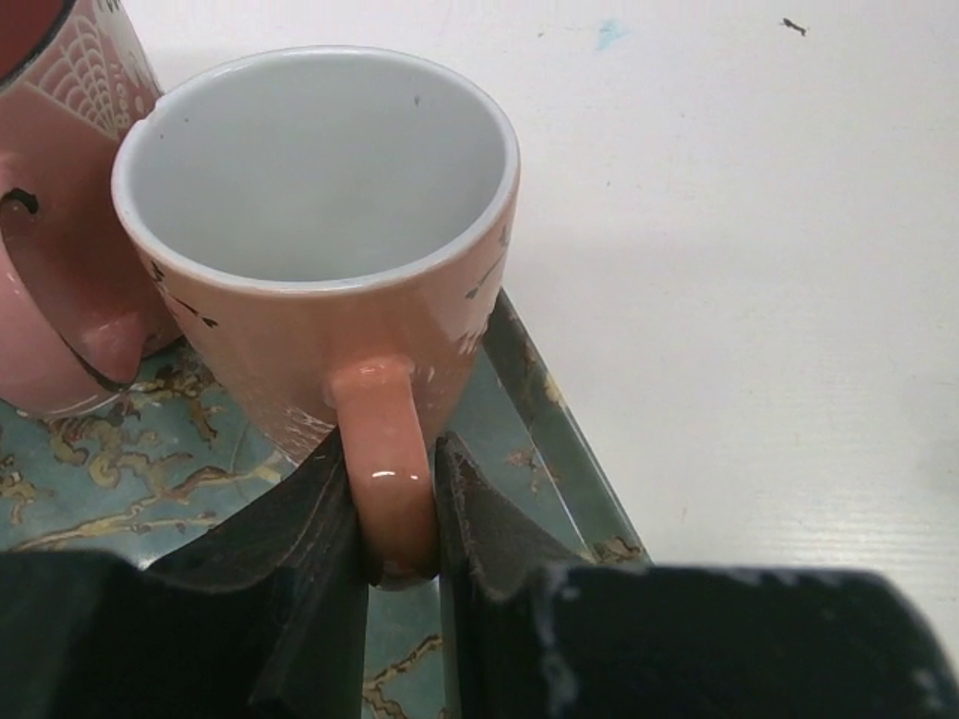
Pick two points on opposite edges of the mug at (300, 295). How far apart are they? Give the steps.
Physical size ~ 6.7 cm
Opposite edges: (144, 261), (480, 336)
Size in pixels = sqrt((480 - 144)**2 + (336 - 261)**2) = 344 px
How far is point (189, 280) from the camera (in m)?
0.107
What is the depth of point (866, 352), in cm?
23.7
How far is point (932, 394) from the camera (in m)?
0.232
